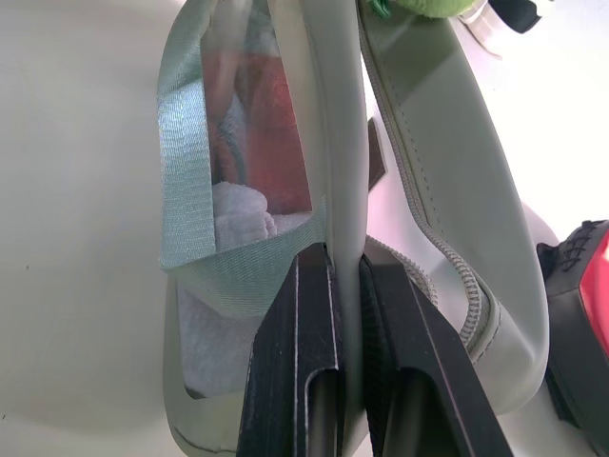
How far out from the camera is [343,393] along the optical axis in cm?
6.2

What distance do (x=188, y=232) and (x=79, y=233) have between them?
0.09m

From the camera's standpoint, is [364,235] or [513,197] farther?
[513,197]

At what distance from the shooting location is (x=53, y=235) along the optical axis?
0.19 meters

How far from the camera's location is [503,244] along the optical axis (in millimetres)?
122

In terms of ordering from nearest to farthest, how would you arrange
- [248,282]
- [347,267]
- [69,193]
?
[347,267], [248,282], [69,193]

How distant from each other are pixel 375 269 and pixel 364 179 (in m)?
0.02

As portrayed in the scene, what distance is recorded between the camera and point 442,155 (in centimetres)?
13.4

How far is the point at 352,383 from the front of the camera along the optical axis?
0.227 feet

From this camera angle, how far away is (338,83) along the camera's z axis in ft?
0.30

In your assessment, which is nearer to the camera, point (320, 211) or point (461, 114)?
point (320, 211)

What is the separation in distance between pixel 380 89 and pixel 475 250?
71mm

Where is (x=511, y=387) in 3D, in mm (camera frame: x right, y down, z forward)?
(58, 44, 103)

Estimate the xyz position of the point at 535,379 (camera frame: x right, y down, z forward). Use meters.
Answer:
(0.068, 0.044, 0.108)

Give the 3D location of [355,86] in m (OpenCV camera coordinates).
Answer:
(0.014, -0.035, 0.092)

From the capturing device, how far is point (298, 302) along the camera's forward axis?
6.6 cm

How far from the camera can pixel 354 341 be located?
7.1 cm

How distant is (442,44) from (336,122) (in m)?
0.09

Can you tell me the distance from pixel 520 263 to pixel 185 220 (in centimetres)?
11.6

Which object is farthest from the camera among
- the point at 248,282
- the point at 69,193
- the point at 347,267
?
the point at 69,193

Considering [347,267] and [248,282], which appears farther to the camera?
[248,282]

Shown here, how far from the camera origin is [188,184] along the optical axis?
0.486 ft

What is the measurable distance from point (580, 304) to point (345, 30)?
292 mm
